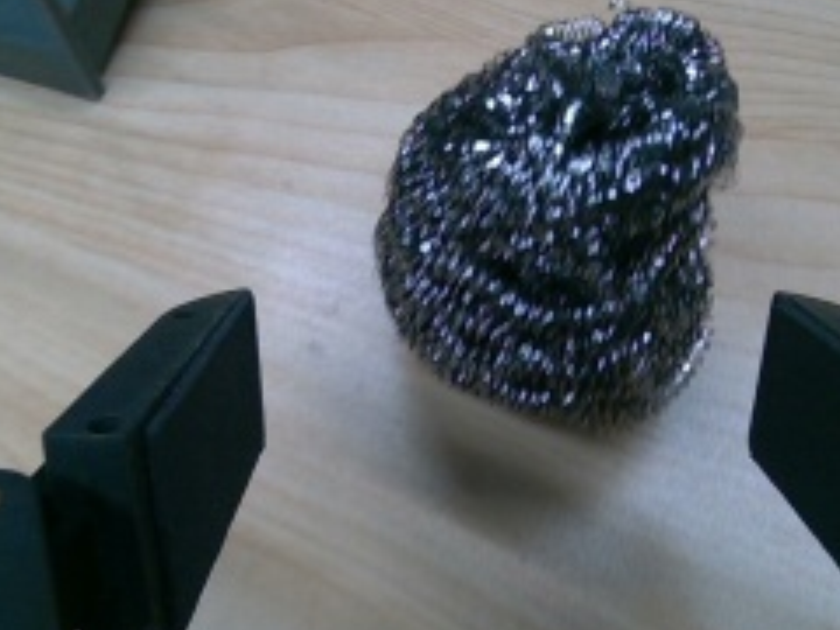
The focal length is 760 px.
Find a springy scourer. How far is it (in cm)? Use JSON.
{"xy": [544, 232], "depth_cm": 10.1}
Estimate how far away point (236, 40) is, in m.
0.188
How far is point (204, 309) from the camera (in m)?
0.093
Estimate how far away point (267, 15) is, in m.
0.192
